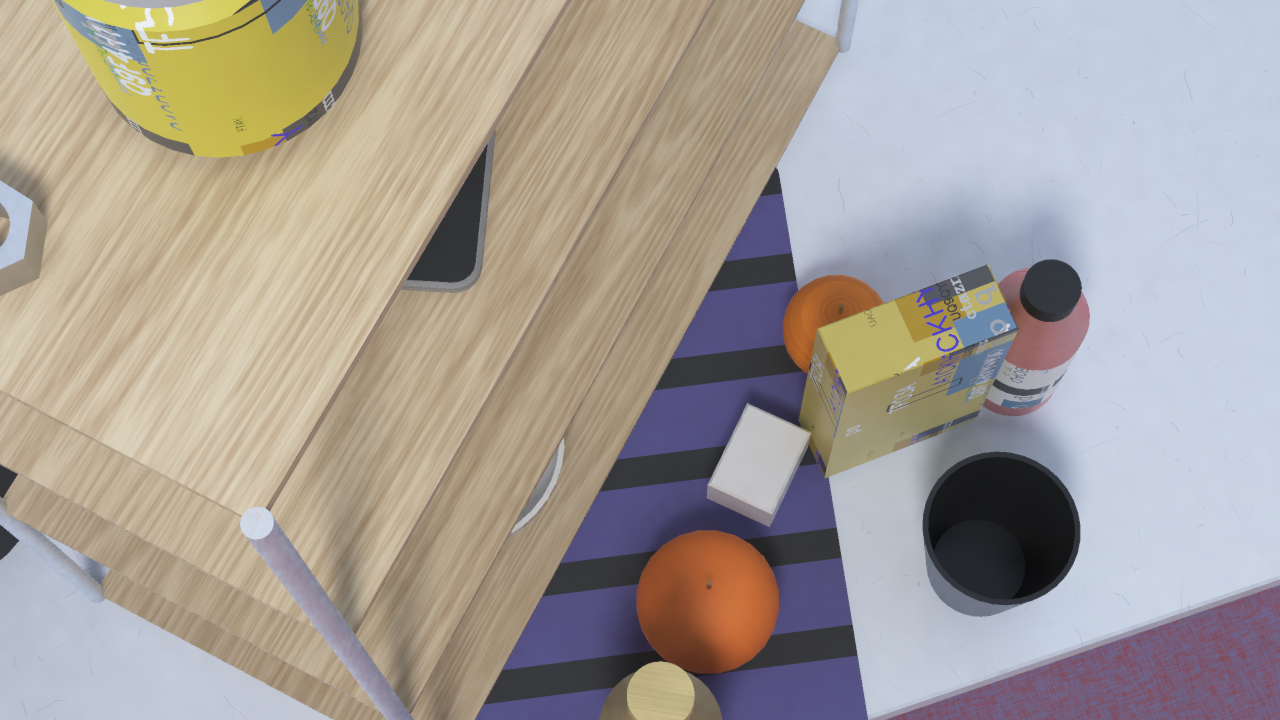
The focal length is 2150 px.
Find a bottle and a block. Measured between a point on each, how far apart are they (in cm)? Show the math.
Bottle: at (1039, 335), depth ≈ 112.8 cm
Block: at (758, 465), depth ≈ 119.1 cm
Gap across the image ≈ 16.0 cm
Depth gap = 119.1 - 112.8 = 6.3 cm
Straight-line distance = √(gap across the image² + depth gap²) = √(16.0² + 6.3²) = 17.2 cm
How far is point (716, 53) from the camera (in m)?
1.09
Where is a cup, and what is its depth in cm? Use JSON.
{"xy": [998, 533], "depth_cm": 120.8}
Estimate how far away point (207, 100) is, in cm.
62.6
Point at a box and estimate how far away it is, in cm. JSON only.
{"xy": [905, 370], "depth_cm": 107.3}
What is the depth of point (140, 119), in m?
0.65
